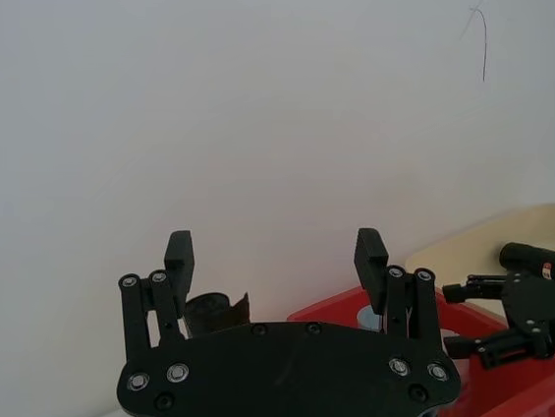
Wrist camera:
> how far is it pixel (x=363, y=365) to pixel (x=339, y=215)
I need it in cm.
44.5
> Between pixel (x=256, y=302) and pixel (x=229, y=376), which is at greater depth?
pixel (x=256, y=302)
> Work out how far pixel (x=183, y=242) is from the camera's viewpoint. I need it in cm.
17.4
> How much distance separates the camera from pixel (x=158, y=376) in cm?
10.6
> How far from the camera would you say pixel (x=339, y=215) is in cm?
54.9
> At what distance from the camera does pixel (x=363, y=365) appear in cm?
11.0
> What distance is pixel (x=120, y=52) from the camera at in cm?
38.3
